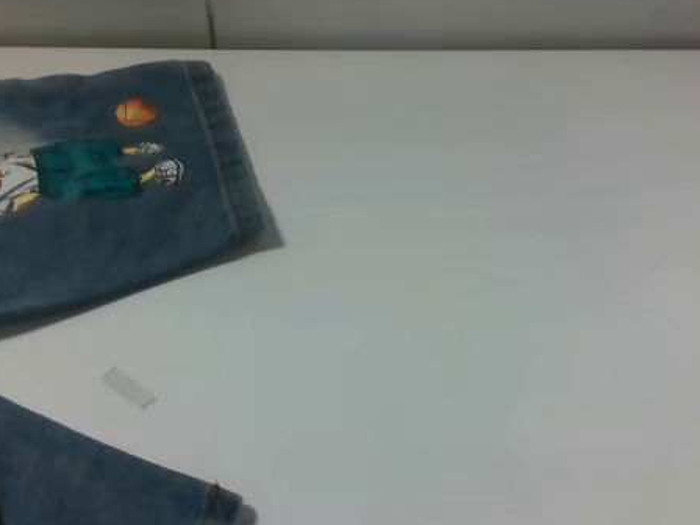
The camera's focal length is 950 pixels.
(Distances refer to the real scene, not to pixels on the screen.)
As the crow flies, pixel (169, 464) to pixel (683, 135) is 0.386m.
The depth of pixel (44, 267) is 0.506m.
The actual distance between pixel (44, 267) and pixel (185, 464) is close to 0.146m.
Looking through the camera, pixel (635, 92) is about 0.644m away.
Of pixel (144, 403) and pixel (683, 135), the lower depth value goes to pixel (144, 403).
